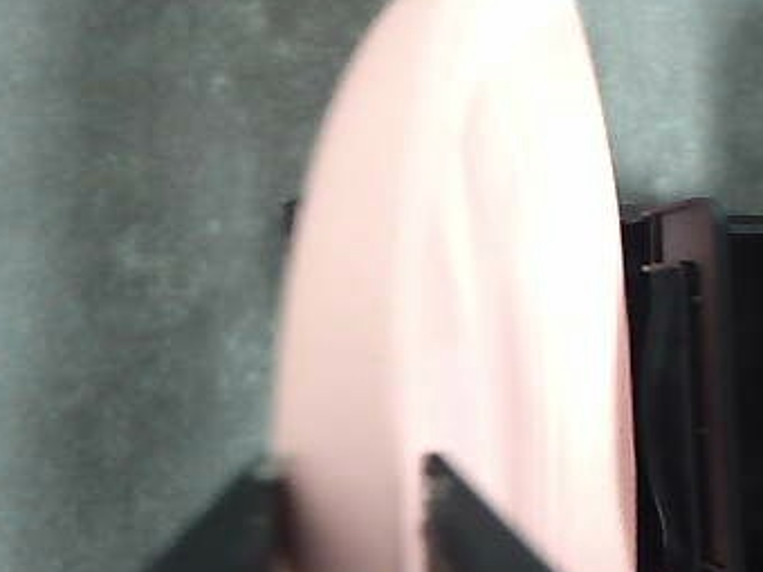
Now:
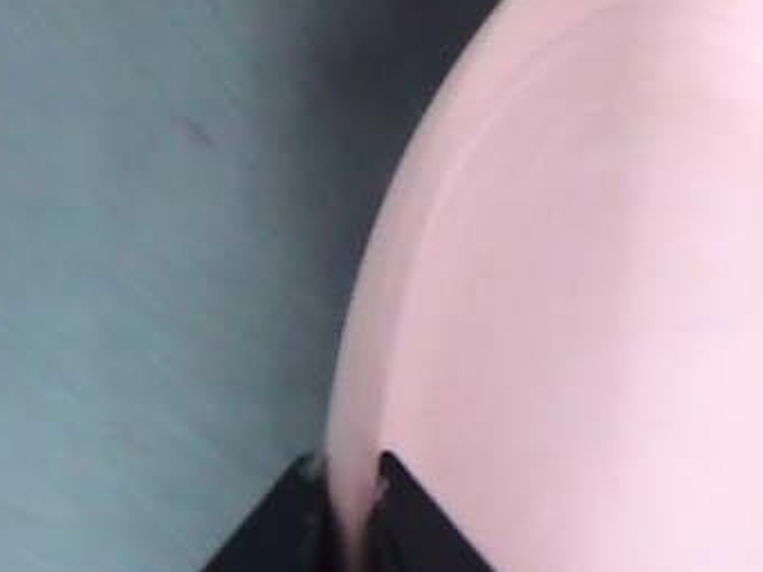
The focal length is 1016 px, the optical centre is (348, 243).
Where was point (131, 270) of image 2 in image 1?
out of view
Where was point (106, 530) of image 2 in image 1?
out of view
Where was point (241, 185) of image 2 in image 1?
out of view
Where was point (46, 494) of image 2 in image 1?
out of view
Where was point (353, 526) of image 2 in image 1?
on the gripper
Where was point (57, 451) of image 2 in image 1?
out of view
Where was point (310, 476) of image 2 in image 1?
on the gripper
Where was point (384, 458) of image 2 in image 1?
on the gripper
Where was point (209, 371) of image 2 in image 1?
out of view
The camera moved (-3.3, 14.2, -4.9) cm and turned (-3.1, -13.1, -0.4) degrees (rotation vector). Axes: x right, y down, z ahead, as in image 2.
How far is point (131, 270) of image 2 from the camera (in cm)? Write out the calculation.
Same point in image 1: out of view, so can't triangulate
Depth by eye ≈ 32.3 cm
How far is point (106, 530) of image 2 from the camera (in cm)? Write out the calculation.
Same point in image 1: out of view, so can't triangulate
Depth by eye ≈ 31.8 cm
